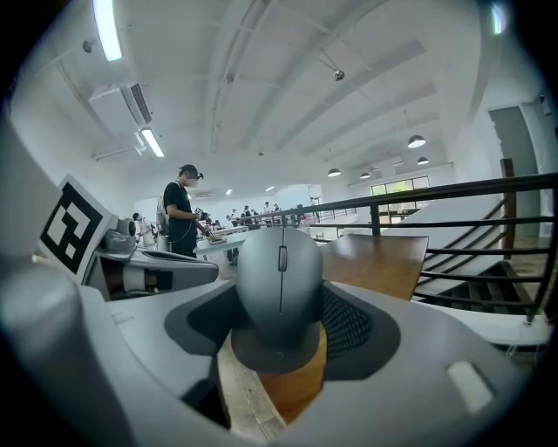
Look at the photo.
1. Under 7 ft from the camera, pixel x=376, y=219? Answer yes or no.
Yes
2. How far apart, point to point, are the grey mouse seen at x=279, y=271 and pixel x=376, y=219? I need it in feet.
3.7
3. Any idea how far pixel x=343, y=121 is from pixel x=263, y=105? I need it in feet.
8.1
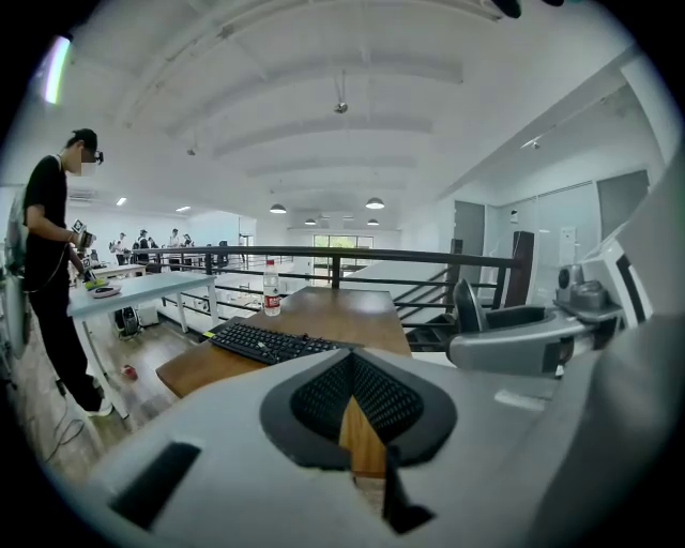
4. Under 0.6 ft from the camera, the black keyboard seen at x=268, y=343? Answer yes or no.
No
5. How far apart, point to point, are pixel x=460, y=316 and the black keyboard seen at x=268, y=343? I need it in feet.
1.4
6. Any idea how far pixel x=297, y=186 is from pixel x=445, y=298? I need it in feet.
18.3
